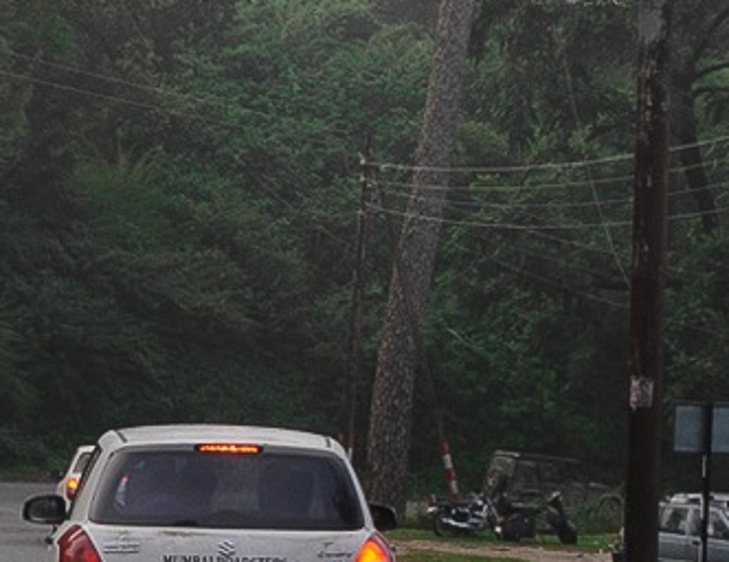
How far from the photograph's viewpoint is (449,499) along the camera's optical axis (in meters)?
44.6

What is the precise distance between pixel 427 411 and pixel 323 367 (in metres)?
4.94

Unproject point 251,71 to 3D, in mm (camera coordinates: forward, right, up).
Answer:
(76016, -3852, 7163)

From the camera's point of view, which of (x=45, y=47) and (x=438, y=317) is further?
(x=438, y=317)

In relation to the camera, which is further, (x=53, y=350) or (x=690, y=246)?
(x=53, y=350)

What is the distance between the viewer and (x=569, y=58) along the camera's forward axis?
49.5 m

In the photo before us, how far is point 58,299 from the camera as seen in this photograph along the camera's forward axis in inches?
2511

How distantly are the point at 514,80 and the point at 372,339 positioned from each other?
16.1m

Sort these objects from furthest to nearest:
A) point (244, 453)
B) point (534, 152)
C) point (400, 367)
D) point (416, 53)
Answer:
point (416, 53)
point (534, 152)
point (400, 367)
point (244, 453)

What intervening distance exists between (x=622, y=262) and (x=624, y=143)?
127 inches

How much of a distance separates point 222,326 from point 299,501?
180 ft

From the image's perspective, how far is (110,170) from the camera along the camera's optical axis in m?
69.1

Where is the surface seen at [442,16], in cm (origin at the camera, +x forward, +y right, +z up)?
(3599, 125, 426)

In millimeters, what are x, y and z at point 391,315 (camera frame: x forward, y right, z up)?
(37820, 457, -572)

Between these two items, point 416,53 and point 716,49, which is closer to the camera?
point 716,49

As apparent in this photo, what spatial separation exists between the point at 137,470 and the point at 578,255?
156 ft

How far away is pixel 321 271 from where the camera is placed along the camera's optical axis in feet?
230

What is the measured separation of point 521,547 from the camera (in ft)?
134

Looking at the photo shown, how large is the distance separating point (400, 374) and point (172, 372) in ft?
92.3

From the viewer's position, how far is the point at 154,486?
444 inches

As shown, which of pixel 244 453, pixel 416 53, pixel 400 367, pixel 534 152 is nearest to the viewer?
pixel 244 453

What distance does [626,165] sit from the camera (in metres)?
59.0

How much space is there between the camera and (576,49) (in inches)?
1944
